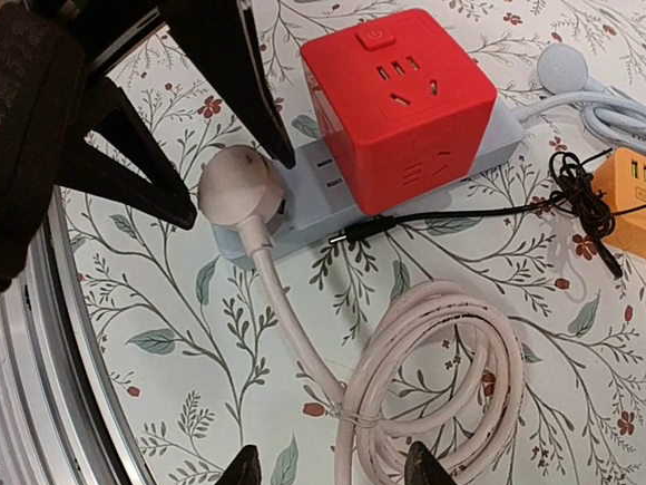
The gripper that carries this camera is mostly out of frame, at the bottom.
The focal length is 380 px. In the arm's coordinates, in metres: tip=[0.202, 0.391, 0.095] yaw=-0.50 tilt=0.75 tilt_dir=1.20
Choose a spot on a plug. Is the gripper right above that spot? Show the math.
Plug: pixel (240, 194)
Going straight down, the gripper lands at: (345, 437)
Gap right in the picture ≈ -0.037 m
Gap up in the picture ≈ 0.096 m
Picture right, in the arm's axes = (cos(yaw), sin(yaw)) = (cos(-0.50), sin(-0.50)) = (0.878, -0.479)
Picture up, in the arm's axes = (-sin(yaw), cos(yaw)) = (0.479, 0.878)
Move = gap right × picture right + gap up × picture up = -0.037 × (0.878, -0.479) + 0.096 × (0.479, 0.878) = (0.013, 0.102) m
Goal = tip + move = (0.202, 0.391) + (0.013, 0.102) = (0.215, 0.493) m
Length of the move = √(0.013² + 0.102²) = 0.103 m
Lined up (within 0.02 m)? 0.103 ≥ 0.02, so no
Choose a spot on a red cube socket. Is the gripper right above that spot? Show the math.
Red cube socket: pixel (403, 100)
Going straight down, the gripper lands at: (345, 437)
Gap right in the picture ≈ 0.028 m
Gap up in the picture ≈ 0.112 m
Picture right, in the arm's axes = (cos(yaw), sin(yaw)) = (cos(-0.50), sin(-0.50)) = (0.878, -0.479)
Picture up, in the arm's axes = (-sin(yaw), cos(yaw)) = (0.479, 0.878)
Move = gap right × picture right + gap up × picture up = 0.028 × (0.878, -0.479) + 0.112 × (0.479, 0.878) = (0.078, 0.085) m
Goal = tip + move = (0.202, 0.391) + (0.078, 0.085) = (0.280, 0.476) m
Length of the move = √(0.078² + 0.085²) = 0.115 m
Lined up (within 0.02 m)? 0.115 ≥ 0.02, so no
